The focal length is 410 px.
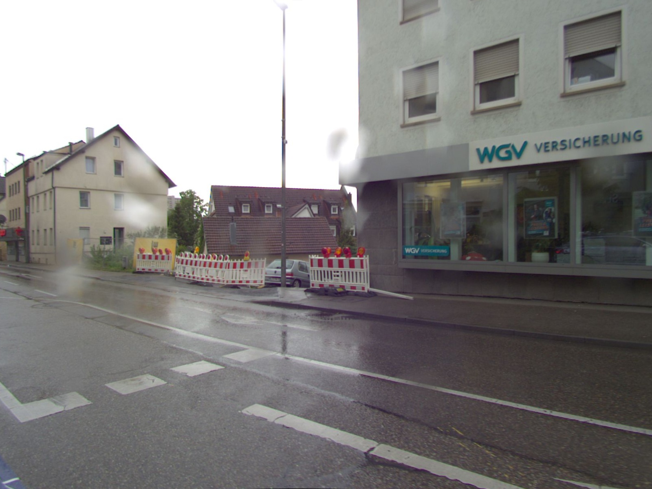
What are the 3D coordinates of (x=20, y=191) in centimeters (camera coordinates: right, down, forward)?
(-3129, -527, 3979)

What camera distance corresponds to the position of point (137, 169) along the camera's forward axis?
118ft

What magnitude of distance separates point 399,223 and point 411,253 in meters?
0.96

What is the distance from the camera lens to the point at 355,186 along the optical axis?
12.3 m

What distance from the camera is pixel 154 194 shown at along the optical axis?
121ft

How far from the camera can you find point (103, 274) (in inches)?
912

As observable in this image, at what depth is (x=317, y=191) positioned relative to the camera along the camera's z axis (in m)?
55.9

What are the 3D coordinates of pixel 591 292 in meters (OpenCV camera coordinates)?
(5.63, 1.00, 9.05)

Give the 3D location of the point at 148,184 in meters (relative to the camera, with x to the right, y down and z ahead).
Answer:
(-16.37, -5.39, 36.61)

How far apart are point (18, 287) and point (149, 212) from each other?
68.7ft

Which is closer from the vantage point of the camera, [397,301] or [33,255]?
[397,301]

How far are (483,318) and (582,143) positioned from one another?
4251 millimetres

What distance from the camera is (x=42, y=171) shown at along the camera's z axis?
33929 mm

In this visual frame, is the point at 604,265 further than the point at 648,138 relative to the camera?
Yes

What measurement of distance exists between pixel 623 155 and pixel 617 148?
0.93 feet

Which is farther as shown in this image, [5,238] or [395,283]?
[5,238]

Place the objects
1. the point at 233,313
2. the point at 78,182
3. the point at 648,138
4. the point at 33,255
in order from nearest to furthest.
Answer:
the point at 648,138
the point at 233,313
the point at 78,182
the point at 33,255

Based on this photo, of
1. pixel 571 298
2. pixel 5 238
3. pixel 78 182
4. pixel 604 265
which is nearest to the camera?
pixel 604 265

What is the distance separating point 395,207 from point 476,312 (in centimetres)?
364

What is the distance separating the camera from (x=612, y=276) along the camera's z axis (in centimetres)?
866

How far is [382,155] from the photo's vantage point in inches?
466

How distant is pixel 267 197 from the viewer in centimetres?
5193

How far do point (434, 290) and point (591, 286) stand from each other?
339cm
